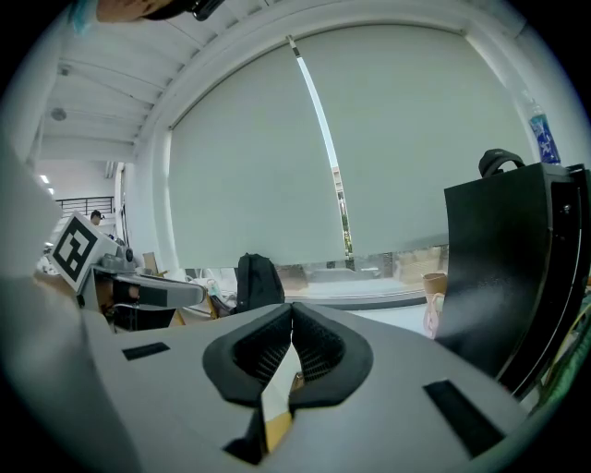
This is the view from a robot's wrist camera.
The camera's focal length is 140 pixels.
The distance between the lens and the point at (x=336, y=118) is 642 millimetres.
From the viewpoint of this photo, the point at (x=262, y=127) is 806 millimetres away.
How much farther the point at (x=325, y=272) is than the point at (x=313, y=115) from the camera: 364 millimetres.
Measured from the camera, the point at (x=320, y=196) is 750 millimetres away.
